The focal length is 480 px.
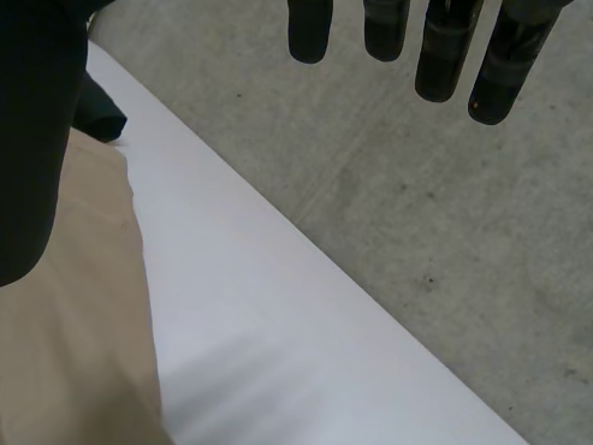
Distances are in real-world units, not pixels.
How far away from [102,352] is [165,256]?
0.155 meters

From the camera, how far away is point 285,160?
0.750m

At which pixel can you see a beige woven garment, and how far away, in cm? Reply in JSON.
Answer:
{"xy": [19, 402], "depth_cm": 25.6}

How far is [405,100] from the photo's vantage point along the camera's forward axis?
2.166 feet

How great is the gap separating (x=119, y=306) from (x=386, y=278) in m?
0.429

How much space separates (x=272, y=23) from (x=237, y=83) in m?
0.108

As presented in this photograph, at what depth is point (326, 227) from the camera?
0.726 m

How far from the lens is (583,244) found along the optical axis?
57.6cm

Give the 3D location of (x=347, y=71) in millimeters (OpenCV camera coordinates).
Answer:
(74, -220, 695)

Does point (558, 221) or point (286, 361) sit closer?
point (286, 361)

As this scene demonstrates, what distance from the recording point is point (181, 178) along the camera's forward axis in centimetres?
62.7

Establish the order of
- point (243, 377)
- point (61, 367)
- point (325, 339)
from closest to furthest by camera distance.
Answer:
point (61, 367) → point (243, 377) → point (325, 339)

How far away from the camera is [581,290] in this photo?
0.579 metres

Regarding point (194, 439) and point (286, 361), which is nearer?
point (194, 439)

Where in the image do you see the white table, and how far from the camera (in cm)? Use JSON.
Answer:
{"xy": [307, 402], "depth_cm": 40.5}

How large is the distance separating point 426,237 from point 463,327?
0.132 m

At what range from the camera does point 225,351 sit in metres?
0.392

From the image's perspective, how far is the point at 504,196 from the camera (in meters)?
0.612

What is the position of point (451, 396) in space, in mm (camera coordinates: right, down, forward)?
(194, 217, 588)
